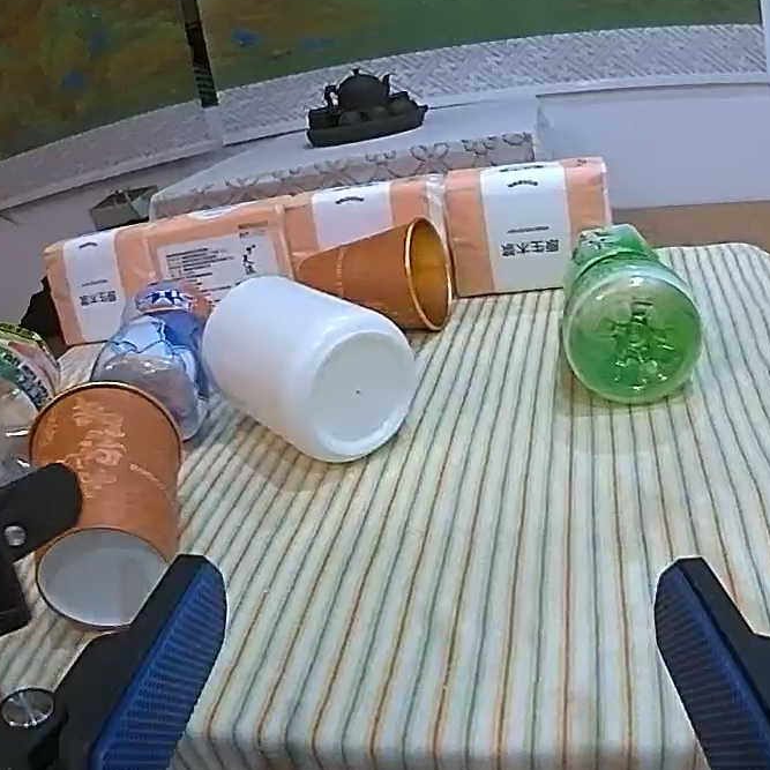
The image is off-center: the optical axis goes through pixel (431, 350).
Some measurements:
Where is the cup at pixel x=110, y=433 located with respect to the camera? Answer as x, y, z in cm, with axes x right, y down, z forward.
(-13.0, 2.3, 26.0)

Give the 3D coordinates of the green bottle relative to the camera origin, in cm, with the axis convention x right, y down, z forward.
(8.7, -2.8, 31.7)

